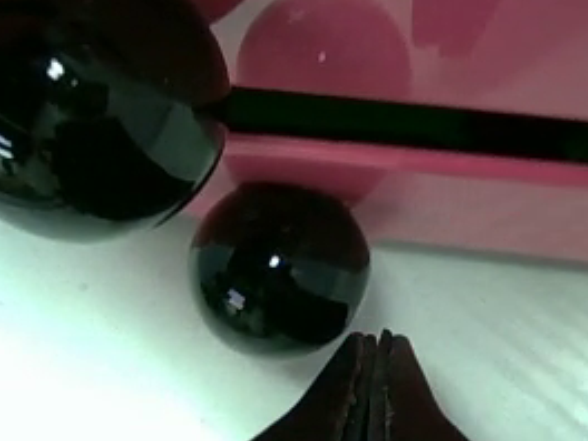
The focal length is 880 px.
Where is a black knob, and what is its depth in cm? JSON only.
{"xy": [277, 252], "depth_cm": 13.5}
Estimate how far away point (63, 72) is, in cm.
8.1
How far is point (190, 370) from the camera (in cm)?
18.4
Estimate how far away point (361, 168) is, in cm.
12.4
